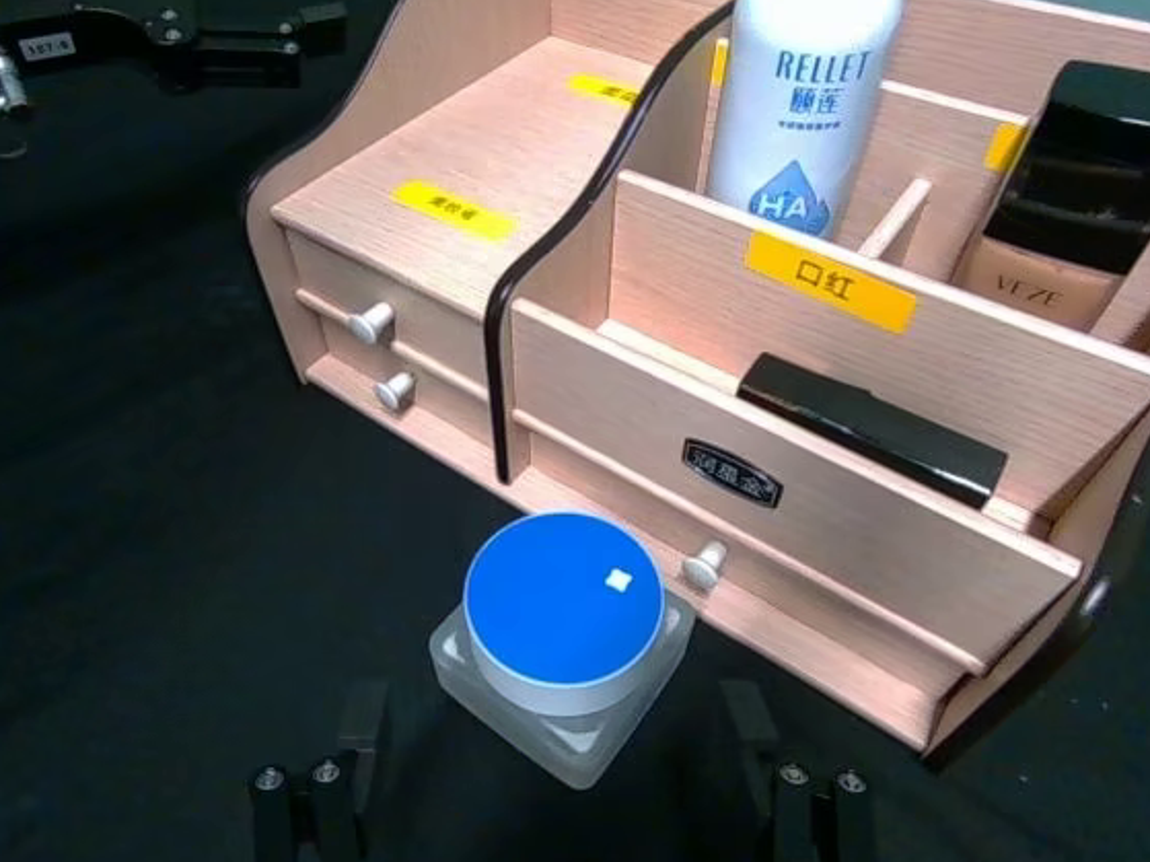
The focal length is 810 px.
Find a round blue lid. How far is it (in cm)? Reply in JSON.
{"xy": [564, 589], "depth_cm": 21.9}
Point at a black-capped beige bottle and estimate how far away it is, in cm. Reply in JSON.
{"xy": [1089, 192], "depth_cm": 20.4}
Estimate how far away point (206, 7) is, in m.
0.31
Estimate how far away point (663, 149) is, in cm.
27.5
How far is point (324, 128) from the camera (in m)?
0.30
